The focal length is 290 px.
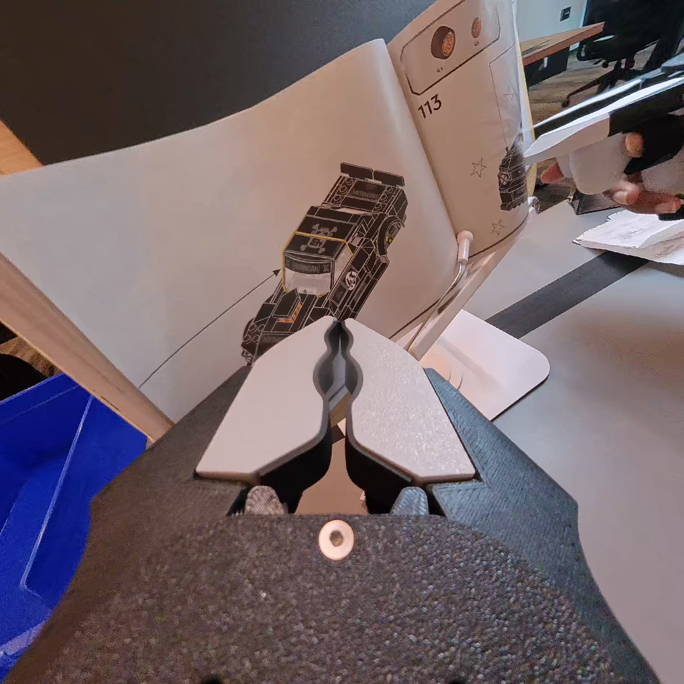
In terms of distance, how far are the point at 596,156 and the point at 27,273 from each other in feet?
1.090

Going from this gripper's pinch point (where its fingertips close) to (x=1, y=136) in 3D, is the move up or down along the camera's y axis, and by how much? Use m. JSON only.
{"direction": "up", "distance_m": 0.052}

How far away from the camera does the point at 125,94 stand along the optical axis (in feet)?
0.312

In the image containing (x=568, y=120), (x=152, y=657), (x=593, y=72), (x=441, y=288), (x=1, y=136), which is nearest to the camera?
(x=152, y=657)

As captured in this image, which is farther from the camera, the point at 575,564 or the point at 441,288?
the point at 441,288

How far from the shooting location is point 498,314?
1.225 ft

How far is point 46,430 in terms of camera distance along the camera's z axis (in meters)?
0.417

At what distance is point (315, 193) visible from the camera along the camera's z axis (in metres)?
0.123

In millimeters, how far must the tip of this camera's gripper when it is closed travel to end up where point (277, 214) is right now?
56

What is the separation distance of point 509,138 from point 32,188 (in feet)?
0.664

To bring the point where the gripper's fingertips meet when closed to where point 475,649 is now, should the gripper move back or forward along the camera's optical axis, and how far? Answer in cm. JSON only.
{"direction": "back", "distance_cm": 10.5}

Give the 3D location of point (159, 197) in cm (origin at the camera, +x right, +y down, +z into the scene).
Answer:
(-6.1, -4.8, 9.6)

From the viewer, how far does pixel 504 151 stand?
0.156 m

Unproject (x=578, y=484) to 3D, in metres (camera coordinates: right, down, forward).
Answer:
(0.188, 0.114, 0.228)

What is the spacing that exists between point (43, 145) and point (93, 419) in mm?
322

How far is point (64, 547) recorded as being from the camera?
0.746 ft

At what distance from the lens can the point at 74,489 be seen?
0.258 meters

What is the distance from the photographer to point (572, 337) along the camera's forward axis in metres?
0.319

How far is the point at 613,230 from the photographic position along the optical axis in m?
0.386

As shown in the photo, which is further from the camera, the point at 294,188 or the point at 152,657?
the point at 294,188

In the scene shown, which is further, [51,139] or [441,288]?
[441,288]

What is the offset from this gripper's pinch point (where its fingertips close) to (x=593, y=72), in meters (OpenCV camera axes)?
(2.672, -2.854, 2.901)

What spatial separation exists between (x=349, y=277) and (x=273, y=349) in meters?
0.056

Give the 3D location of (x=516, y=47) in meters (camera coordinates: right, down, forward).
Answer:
(0.088, -0.149, 0.145)

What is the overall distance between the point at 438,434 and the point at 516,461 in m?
0.018

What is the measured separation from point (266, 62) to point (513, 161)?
0.135m

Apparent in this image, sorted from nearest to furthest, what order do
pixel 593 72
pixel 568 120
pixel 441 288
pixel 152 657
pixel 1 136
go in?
pixel 152 657 < pixel 1 136 < pixel 441 288 < pixel 568 120 < pixel 593 72
